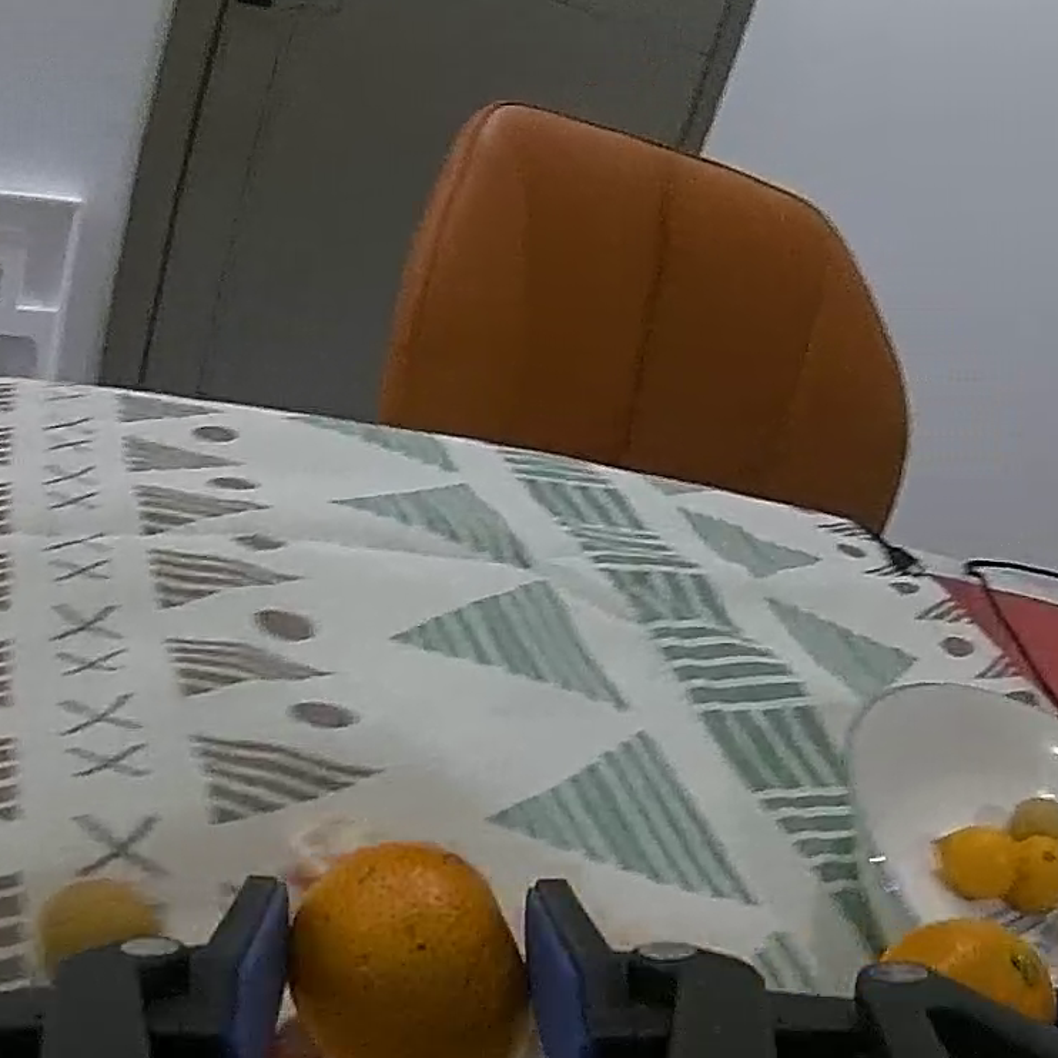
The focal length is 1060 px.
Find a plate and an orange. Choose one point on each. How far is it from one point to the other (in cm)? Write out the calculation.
Plate: at (941, 757), depth ≈ 33.4 cm
Orange: at (404, 957), depth ≈ 12.8 cm
Offset across the image ≈ 18.4 cm
Depth offset = 33.4 − 12.8 = 20.6 cm
Straight-line distance = √(offset across the image² + depth offset²) = √(18.4² + 20.6²) = 27.6 cm
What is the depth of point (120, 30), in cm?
129.9
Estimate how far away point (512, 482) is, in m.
0.471
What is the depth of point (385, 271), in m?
1.612
